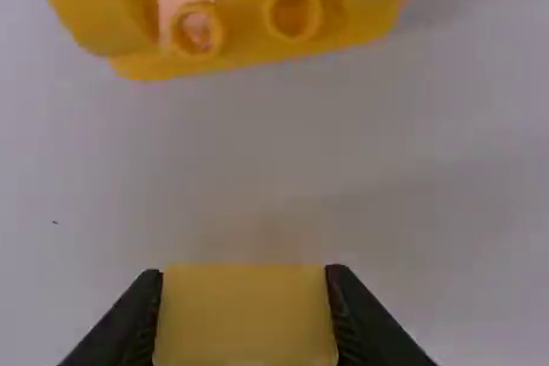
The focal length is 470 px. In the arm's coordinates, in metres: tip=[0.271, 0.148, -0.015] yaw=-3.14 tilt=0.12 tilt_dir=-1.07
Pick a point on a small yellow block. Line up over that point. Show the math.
Small yellow block: at (245, 326)
Going straight down, the gripper lands at: (249, 293)
Gap right in the picture ≈ 0.000 m
Gap up in the picture ≈ 0.005 m (as if seen from straight overhead; perspective puts the point's pixel below the landing spot)
Picture right, in the arm's axes = (cos(yaw), sin(yaw)) = (cos(-3.14), sin(-3.14)) = (-1.000, -0.002)
Picture up, in the arm's axes = (-sin(yaw), cos(yaw)) = (0.002, -1.000)
Move = gap right × picture right + gap up × picture up = 0.000 × (-1.000, -0.002) + 0.005 × (0.002, -1.000) = (0.000, -0.005) m
New position = tip + move = (0.271, 0.148) + (0.000, -0.005) = (0.271, 0.143) m
Length of the move = √(0.000² + (-0.005)²) = 0.005 m
Already lined up (within 0.02 m)? 0.005 < 0.02, so yes
